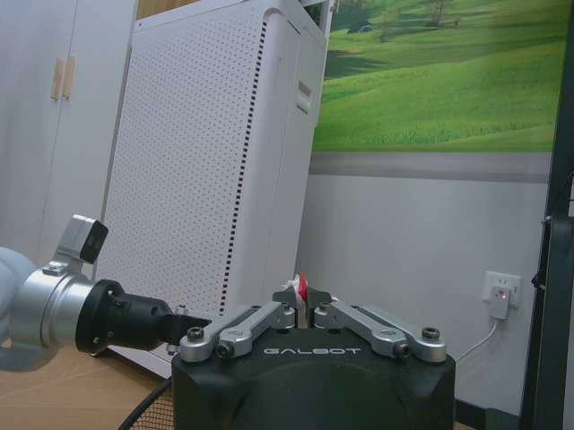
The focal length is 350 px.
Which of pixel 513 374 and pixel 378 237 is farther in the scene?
pixel 378 237

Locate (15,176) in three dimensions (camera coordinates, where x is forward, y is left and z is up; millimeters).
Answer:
(1522, 1170, 180)

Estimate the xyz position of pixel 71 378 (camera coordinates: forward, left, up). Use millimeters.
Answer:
(929, 565, -430)

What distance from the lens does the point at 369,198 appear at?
1188 mm

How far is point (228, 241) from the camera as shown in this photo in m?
0.819

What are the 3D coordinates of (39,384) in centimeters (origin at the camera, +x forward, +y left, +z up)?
(87.6, 61.4, -42.1)

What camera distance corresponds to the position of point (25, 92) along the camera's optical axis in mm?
1540

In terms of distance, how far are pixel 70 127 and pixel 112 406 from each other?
1.011 metres

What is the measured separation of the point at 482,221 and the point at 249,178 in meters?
0.684

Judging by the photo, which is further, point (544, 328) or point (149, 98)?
point (149, 98)

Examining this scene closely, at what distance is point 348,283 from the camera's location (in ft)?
3.939

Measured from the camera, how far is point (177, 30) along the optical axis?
38.84 inches

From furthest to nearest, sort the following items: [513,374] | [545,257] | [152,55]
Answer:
[152,55] > [513,374] > [545,257]

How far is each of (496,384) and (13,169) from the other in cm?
198.0

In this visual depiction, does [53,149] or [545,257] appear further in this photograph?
[53,149]

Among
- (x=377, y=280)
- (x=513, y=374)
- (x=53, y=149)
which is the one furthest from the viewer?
(x=53, y=149)

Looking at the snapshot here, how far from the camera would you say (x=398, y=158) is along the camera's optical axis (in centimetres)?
114.8

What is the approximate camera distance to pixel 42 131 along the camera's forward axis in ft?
4.692

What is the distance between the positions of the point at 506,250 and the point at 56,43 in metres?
1.808

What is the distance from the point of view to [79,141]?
1272 mm

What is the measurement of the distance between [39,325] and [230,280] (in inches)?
20.57

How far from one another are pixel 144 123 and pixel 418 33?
0.924m

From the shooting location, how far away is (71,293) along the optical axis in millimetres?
313
